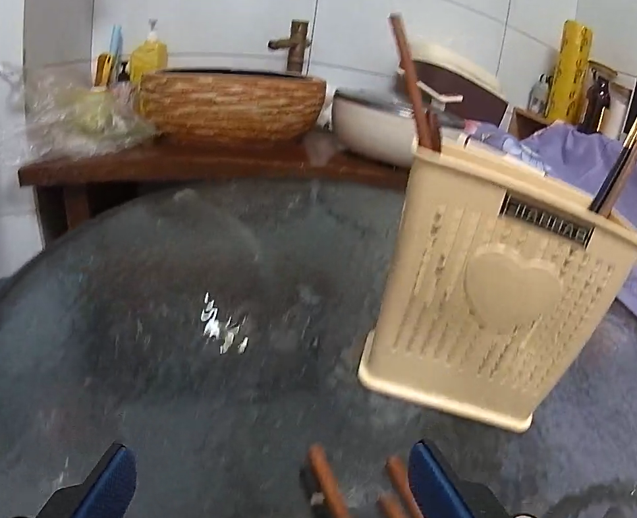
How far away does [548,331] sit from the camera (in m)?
0.208

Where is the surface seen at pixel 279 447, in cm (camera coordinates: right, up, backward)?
(-2.1, -10.5, -20.8)

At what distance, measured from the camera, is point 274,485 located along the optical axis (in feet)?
0.609

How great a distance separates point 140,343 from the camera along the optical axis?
262mm

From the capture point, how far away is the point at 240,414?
22.4 centimetres

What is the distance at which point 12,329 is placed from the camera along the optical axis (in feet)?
0.810

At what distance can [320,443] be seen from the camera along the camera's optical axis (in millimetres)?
215

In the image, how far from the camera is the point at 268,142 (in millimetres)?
752

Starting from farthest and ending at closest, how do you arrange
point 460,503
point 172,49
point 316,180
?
point 172,49 > point 316,180 > point 460,503

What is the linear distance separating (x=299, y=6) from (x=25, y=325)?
1.045m

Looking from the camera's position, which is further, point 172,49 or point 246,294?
point 172,49

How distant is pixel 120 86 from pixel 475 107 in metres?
0.863

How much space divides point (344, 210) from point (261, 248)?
169 millimetres

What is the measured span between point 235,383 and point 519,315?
0.588ft

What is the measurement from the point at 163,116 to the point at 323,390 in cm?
63.4

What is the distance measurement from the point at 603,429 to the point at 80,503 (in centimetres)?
36.7

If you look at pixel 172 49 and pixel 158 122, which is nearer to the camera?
pixel 158 122

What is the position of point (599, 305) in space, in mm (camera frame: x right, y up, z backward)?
(162, -18, -191)

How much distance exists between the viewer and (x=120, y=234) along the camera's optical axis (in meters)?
0.400

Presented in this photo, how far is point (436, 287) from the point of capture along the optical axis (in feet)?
0.711

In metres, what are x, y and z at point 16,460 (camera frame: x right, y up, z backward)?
(-0.168, -0.105, -0.157)

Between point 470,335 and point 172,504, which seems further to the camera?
point 470,335

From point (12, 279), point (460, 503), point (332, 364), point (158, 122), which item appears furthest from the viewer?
point (158, 122)
